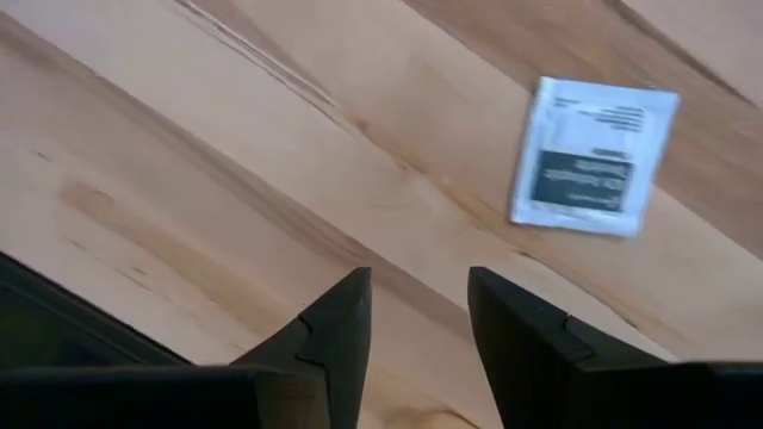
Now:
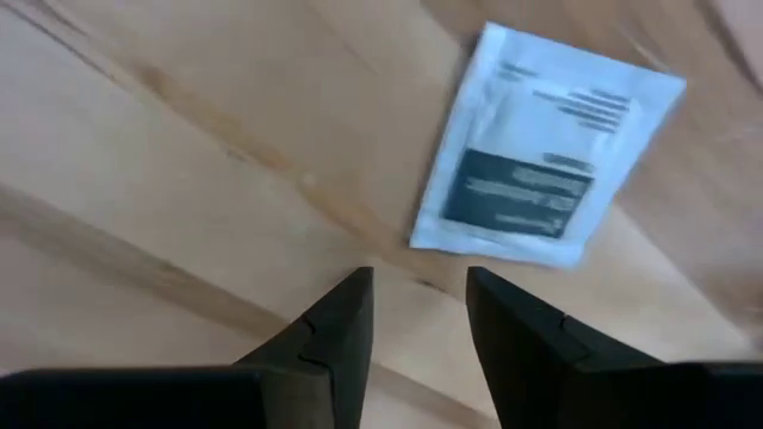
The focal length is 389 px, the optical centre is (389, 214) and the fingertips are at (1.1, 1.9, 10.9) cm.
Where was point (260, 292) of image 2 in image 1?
[409, 262]
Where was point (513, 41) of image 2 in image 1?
[558, 85]
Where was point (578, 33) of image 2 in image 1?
[598, 76]
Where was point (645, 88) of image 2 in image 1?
[652, 102]
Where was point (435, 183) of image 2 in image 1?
[523, 175]
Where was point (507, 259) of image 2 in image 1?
[583, 230]
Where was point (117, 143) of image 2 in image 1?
[335, 164]
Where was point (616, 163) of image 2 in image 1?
[646, 152]
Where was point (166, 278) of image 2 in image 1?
[351, 249]
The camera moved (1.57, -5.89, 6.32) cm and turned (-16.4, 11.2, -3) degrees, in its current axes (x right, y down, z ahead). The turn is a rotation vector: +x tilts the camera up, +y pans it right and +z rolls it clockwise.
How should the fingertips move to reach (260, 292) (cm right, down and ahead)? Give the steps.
Same point in image 1: (409, 262)
Lens distortion: small
With the camera's turn undone = (409, 262) rotated by (16.4, -11.2, 3) degrees = (332, 148)
Shift in y = 148 - 292 = -144 px
Pixels from centre = 148 - 214 = -66 px
Depth = (focal length * move down - pixels from centre * move ahead) / shift = (389 * (-5.89) - (-66) * 6.32) / (-144) = (-2291.21 - (-417.12)) / (-144) = -1874.09 / (-144) = 13.0 cm
Right of the camera = (x - centre x) * depth / focal length = (260 - 389) * 13.0 / 389 = -4.3 cm
Down from the camera = (y - centre y) * depth / focal length = (292 - 214) * 13.0 / 389 = 2.6 cm
Offset = (right, down, depth) - fingertips = (-4.3, 2.6, 13.0) - (1.1, 1.9, 10.9) = (-5.4, 0.7, 2.1) cm
Between the fingers? no
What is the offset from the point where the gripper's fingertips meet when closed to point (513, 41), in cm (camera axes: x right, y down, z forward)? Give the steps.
Same point in image 1: (558, 85)
Lens distortion: small
With the camera's turn undone = (558, 85) rotated by (16.4, -11.2, 3) degrees = (500, -33)
Shift in y = -33 - 41 = -74 px
Pixels from centre = -33 - 214 = -247 px
Depth = (focal length * move down - pixels from centre * move ahead) / shift = (389 * (-5.89) - (-247) * 6.32) / (-74) = (-2291.21 - (-1561.04)) / (-74) = -730.17 / (-74) = 9.9 cm
Right of the camera = (x - centre x) * depth / focal length = (513 - 389) * 9.9 / 389 = 3.2 cm
Down from the camera = (y - centre y) * depth / focal length = (41 - 214) * 9.9 / 389 = -4.4 cm
Offset = (right, down, depth) - fingertips = (3.2, -4.4, 9.9) - (1.1, 1.9, 10.9) = (2.1, -6.3, -1.0) cm
Between the fingers? no
